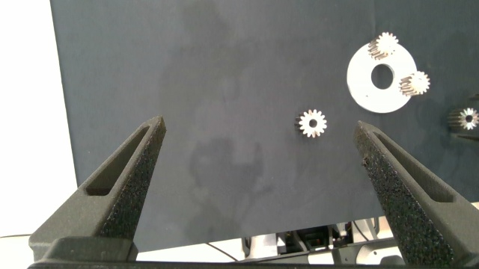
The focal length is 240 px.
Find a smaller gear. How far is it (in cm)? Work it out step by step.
Pixel: (311, 122)
Opposite edges: (306, 112), (318, 136)
Size in pixels = √((318 − 306)² + (136 − 112)²) = 27 px
Actual size ≈ 4.8 cm
Depth = focal length × actual size / size in pixels = 240 × 4.8 / 27 = 42.7 cm
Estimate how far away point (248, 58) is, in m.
0.455
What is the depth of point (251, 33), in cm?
45.5
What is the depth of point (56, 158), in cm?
43.0
